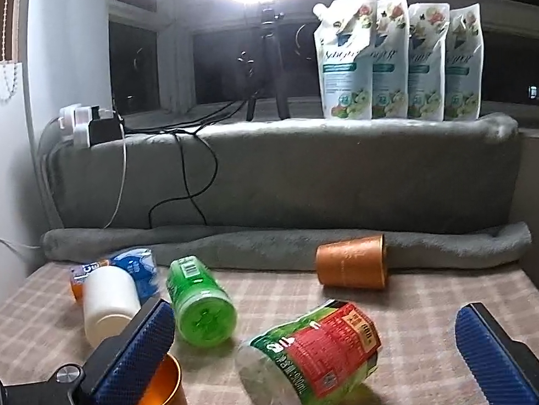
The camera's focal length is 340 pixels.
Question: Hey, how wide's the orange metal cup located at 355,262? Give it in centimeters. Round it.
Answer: 6

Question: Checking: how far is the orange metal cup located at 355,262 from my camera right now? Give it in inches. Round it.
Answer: 16

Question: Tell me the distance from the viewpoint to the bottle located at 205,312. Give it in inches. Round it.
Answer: 12

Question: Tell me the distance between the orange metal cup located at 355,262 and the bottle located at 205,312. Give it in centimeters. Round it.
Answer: 18

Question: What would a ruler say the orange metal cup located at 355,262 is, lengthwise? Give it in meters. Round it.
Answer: 0.09

